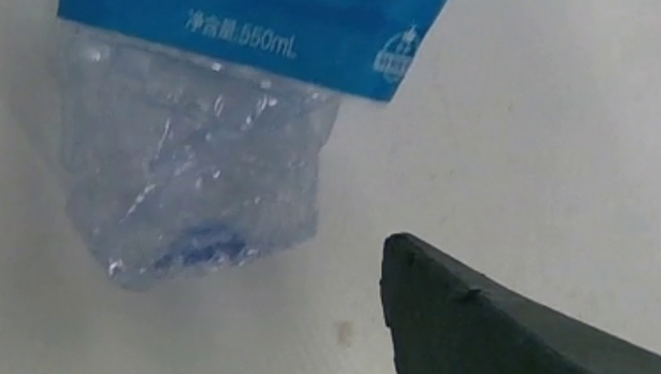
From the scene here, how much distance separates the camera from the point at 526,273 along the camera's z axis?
0.817 ft

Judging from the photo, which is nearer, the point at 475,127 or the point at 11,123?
the point at 11,123

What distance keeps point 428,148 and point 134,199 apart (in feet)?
0.299

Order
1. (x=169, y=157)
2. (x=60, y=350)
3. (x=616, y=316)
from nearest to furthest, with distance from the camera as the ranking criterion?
(x=169, y=157)
(x=60, y=350)
(x=616, y=316)

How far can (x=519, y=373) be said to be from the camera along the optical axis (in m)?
0.093

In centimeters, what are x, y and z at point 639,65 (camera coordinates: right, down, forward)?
(8.8, -3.6, 24.2)

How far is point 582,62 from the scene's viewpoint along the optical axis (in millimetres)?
237

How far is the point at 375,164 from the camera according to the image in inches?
8.82

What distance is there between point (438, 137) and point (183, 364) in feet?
0.325

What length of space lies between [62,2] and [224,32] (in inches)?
1.54

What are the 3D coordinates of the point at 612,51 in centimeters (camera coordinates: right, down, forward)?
(8.0, -4.0, 23.9)

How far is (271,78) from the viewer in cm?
16.9

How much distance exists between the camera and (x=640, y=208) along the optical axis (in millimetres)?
256

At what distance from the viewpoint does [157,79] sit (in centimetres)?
16.6

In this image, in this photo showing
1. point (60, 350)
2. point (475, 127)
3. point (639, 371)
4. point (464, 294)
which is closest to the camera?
point (639, 371)

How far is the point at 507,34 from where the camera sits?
22.7cm

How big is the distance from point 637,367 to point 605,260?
17.5 centimetres

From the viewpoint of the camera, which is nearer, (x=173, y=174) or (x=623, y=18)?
(x=173, y=174)

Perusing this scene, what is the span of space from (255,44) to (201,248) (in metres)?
0.050

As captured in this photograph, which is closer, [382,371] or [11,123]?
[11,123]

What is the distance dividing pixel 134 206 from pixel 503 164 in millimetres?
114

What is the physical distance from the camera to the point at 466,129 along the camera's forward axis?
23.0 cm

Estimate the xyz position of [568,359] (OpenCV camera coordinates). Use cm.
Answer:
(2.5, 1.9, 9.1)
